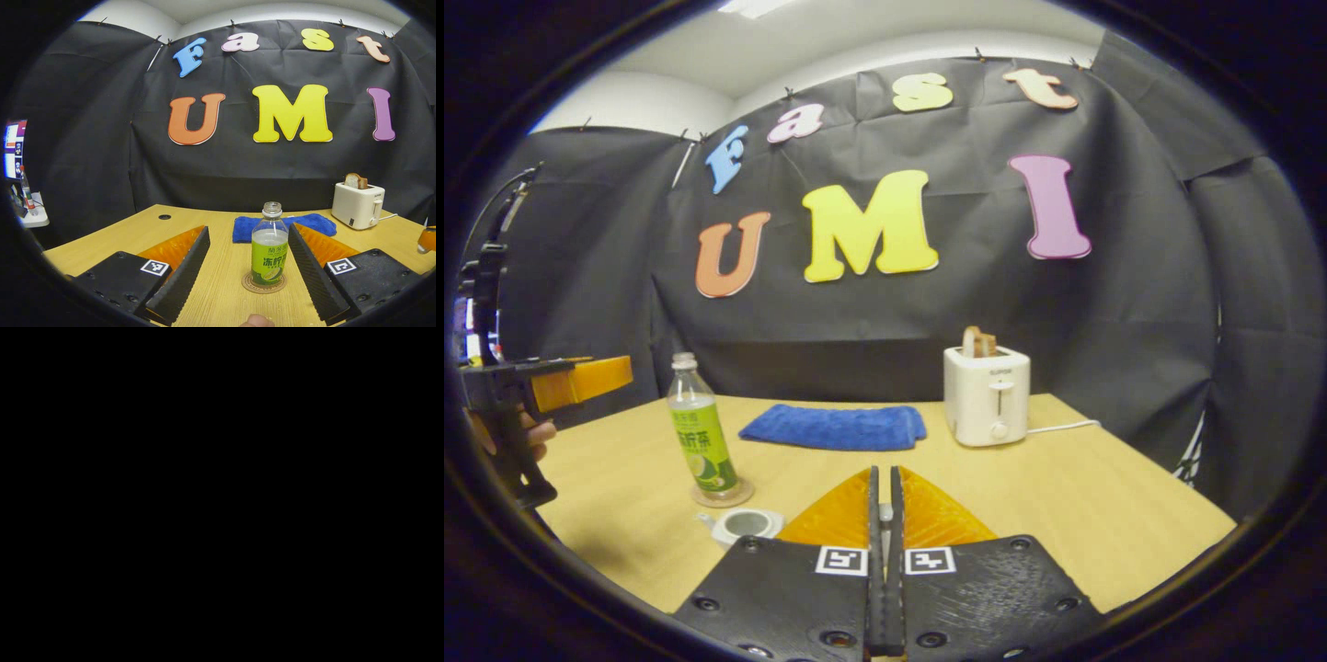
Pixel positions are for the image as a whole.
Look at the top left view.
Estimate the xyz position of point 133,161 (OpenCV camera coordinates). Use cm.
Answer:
(-45.7, -0.6, 77.6)

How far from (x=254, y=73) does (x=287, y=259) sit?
32.09 inches

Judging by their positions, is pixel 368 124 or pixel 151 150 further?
pixel 151 150

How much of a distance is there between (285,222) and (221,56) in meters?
0.93

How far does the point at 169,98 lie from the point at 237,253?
824 millimetres

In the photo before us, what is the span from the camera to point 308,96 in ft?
1.79

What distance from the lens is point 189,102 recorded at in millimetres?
721

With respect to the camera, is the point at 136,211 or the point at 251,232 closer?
the point at 251,232

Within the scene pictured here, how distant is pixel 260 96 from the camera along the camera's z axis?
2.017 feet

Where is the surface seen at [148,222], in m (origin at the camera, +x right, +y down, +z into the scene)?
(-0.269, 0.243, 0.521)

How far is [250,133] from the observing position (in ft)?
2.06

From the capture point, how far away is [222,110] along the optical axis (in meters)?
0.66

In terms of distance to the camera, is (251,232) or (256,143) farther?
(256,143)

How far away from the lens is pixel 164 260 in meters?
0.09

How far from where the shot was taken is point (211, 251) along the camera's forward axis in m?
0.35

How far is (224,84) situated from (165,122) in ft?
1.17

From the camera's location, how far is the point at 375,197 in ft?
0.94
